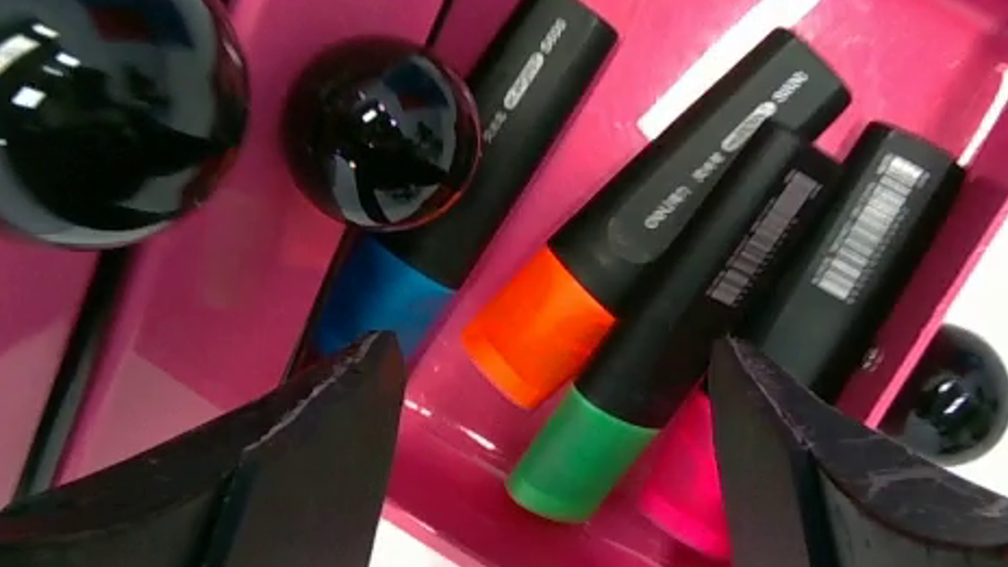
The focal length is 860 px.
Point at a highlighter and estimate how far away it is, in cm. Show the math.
Pixel: (539, 329)
Edges: (489, 377), (816, 56)
Span in pixels = √((816 − 489)² + (377 − 56)²) = 458 px
Physical span ≈ 10.4 cm
Depth = focal length × physical span / span in pixels = 860 × 10.4 / 458 = 19.5 cm
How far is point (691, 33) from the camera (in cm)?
19.9
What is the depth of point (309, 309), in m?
0.165
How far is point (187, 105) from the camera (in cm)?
7.6
